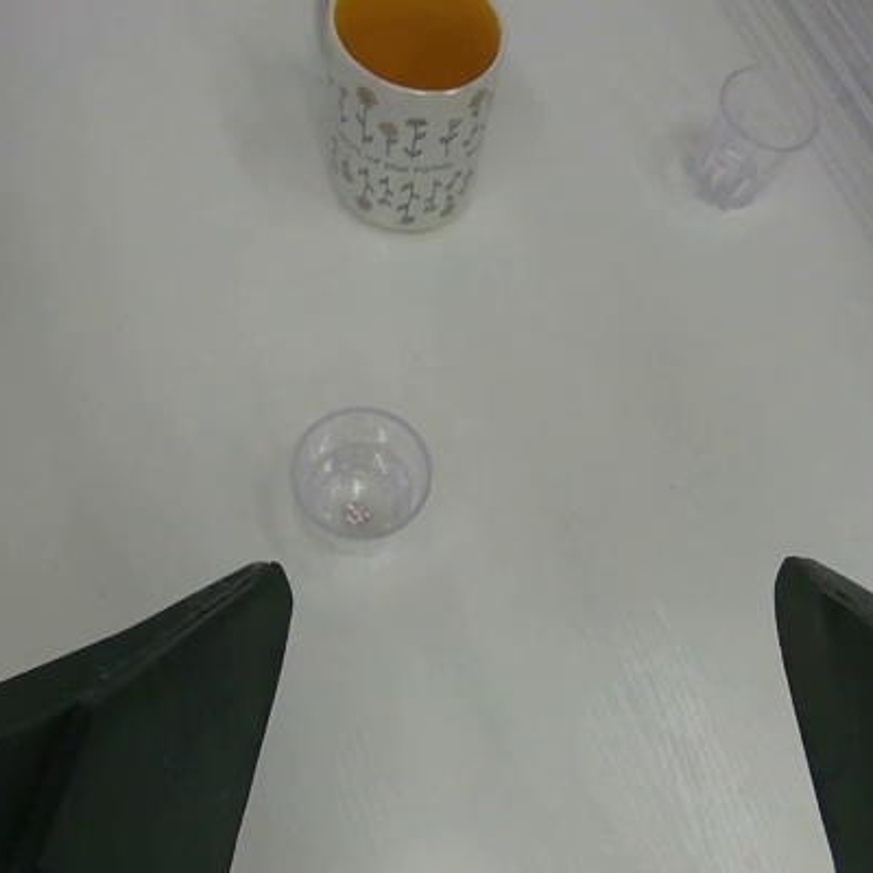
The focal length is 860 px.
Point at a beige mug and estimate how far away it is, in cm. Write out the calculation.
Location: (409, 33)
Edge pixels: (329, 88), (492, 104)
Size in the image = √((492 - 329)² + (104 - 88)²) = 164 px
Real size ≈ 8.3 cm
Distance = focal length × real size / size in the image = 860 × 8.3 / 164 = 43.5 cm
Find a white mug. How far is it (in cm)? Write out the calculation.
Location: (404, 149)
Edge pixels: (328, 84), (488, 116)
Size in the image = √((488 - 328)² + (116 - 84)²) = 163 px
Real size ≈ 8.3 cm
Distance = focal length × real size / size in the image = 860 × 8.3 / 163 = 43.8 cm
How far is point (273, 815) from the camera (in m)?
0.398
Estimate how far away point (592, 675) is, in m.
0.448
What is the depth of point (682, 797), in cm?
43.7
